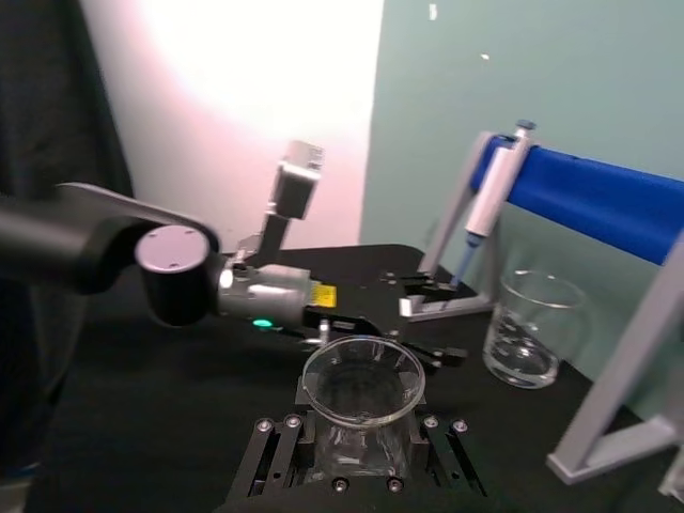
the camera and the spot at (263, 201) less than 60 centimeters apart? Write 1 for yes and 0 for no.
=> 0
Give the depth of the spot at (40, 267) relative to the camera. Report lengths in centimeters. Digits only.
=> 34.6
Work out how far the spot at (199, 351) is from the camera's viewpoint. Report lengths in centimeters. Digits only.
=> 50.9
